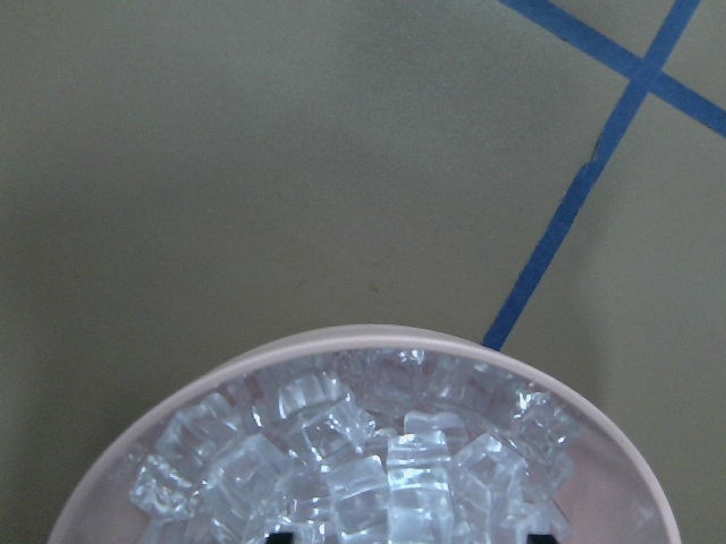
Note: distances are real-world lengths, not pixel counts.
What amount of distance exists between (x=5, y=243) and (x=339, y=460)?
0.169 m

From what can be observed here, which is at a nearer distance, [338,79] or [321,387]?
[321,387]

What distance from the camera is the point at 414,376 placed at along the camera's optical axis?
0.192 m

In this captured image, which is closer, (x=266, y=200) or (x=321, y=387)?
(x=321, y=387)

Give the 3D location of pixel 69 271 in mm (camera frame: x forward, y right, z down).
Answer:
(228, -128, 0)

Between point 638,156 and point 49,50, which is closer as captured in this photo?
point 49,50

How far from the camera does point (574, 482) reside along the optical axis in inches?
7.96

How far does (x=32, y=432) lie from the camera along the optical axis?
9.46 inches

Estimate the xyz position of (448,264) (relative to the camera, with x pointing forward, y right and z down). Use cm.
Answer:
(24.0, 3.9, -0.3)

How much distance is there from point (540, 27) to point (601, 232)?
95mm

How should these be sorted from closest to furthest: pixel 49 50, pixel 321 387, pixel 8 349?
pixel 321 387, pixel 49 50, pixel 8 349

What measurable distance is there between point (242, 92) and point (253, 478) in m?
0.154

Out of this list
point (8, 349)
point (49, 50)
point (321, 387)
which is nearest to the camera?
point (321, 387)

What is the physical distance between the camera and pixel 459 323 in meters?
0.246

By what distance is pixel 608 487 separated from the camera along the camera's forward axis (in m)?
0.185

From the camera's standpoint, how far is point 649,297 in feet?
0.822

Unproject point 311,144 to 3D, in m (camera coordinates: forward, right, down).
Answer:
(0.226, -0.023, -0.054)

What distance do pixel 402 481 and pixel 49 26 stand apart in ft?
0.738

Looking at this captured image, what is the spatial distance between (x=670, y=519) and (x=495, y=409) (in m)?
0.061

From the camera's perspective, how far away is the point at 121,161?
22.2 cm

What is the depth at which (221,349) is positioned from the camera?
240 millimetres

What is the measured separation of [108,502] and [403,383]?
0.357 feet

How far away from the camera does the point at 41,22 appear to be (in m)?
0.210
